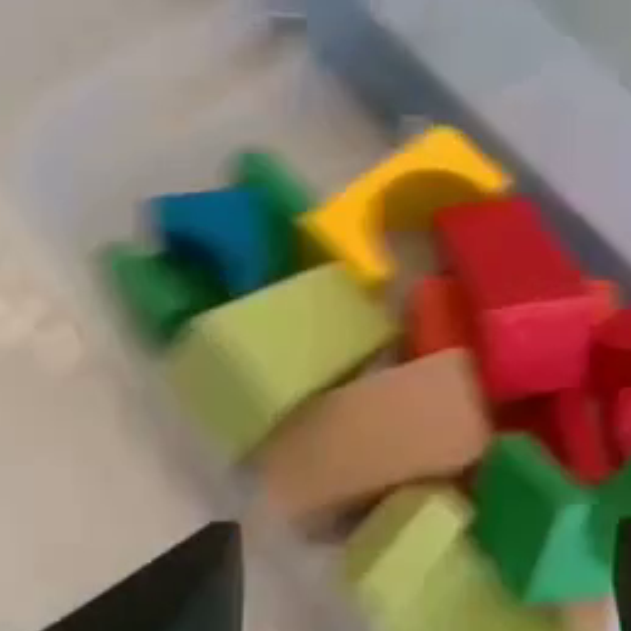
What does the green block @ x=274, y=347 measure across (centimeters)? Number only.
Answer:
2.9
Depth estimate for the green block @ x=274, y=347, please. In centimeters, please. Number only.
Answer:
19.2
